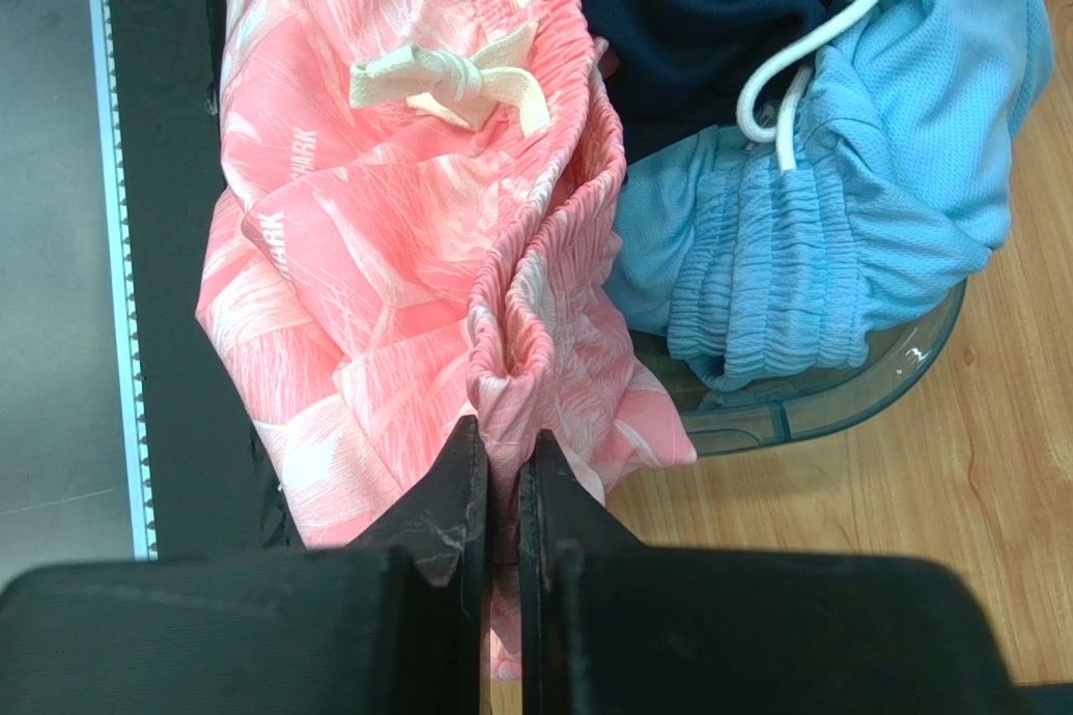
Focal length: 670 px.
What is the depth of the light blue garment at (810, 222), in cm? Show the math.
True span: about 20.1 cm
Edge pixels: (645, 331), (1053, 63)
Span in the image = sqrt((1053 - 645)^2 + (331 - 63)^2) = 488 px
Distance = focal length * true span / span in the image = 670 * 20.1 / 488 = 27.6 cm
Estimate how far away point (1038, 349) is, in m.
0.33
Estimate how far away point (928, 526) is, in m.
0.32
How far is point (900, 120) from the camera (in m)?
0.24
